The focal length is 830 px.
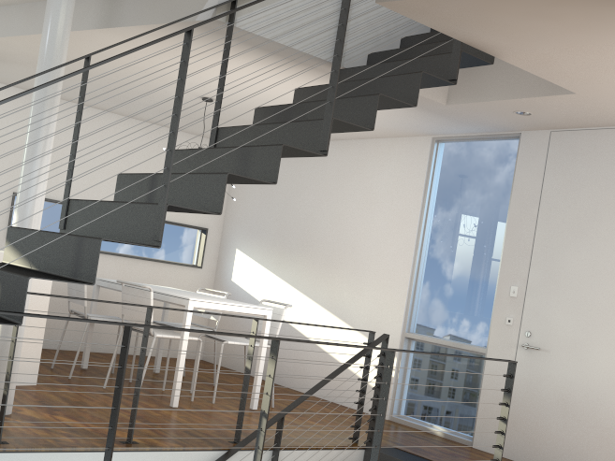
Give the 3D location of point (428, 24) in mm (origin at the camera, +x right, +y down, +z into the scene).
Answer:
(546, -935, 3883)

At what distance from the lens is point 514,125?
5713 millimetres

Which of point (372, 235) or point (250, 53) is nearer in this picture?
point (250, 53)

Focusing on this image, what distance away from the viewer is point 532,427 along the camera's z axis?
17.7 feet

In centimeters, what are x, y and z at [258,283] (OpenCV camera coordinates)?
(-46, 50, 779)

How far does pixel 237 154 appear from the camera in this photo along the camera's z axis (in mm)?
3632

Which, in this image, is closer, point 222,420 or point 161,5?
point 161,5

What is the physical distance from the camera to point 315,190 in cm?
738

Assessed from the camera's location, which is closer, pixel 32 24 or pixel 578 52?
pixel 578 52

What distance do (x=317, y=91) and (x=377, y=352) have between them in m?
2.72

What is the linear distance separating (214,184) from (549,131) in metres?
3.14

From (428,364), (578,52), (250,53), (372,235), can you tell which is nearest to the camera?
(578,52)

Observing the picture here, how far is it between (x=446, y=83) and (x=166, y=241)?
180 inches

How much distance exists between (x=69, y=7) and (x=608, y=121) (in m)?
3.24

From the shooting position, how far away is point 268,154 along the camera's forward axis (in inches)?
136

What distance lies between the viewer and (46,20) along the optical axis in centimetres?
441

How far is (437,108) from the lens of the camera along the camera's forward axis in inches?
218

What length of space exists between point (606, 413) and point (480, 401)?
908mm

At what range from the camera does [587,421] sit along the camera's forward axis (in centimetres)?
513

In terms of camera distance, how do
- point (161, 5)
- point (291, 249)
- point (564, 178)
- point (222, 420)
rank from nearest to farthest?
point (161, 5) → point (222, 420) → point (564, 178) → point (291, 249)

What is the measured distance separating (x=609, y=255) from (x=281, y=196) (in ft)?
10.9

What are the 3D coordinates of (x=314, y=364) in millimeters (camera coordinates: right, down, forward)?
(55, 1142, 7045)

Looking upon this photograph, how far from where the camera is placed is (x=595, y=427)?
200 inches
